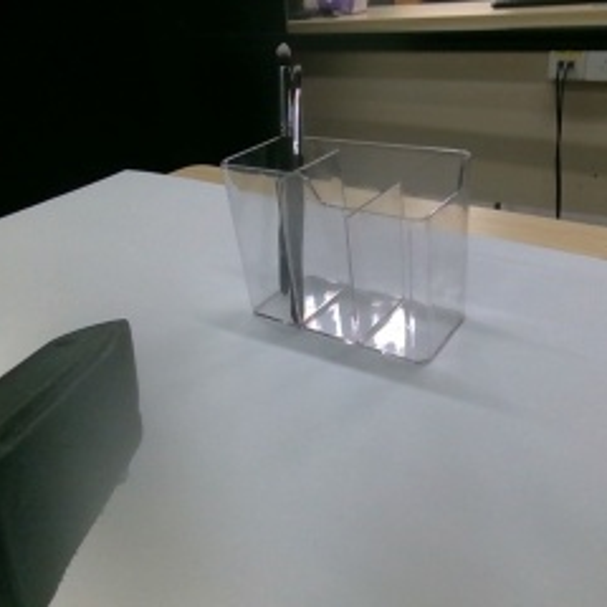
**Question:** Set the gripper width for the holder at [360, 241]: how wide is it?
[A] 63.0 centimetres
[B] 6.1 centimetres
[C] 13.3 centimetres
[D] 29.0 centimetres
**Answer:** [C] 13.3 centimetres

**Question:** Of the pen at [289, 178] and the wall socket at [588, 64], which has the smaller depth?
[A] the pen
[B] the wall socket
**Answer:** [A] the pen

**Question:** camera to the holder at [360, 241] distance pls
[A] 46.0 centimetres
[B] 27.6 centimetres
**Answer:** [B] 27.6 centimetres

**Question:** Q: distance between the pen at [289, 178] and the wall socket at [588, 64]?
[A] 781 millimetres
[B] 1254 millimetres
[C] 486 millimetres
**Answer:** [B] 1254 millimetres

